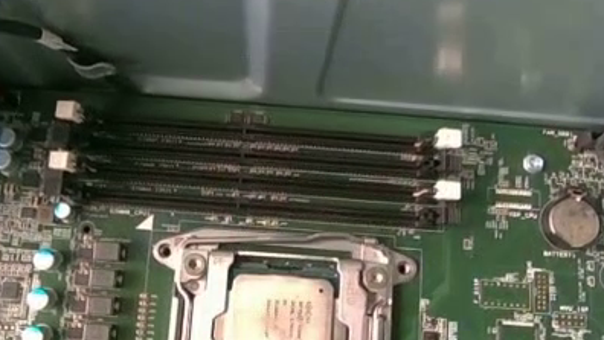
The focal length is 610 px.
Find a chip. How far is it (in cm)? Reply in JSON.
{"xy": [278, 325], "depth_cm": 22.5}
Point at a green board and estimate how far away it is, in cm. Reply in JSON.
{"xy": [508, 320], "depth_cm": 23.4}
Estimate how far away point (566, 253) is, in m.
0.240
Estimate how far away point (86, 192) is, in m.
0.238
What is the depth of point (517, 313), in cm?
23.5
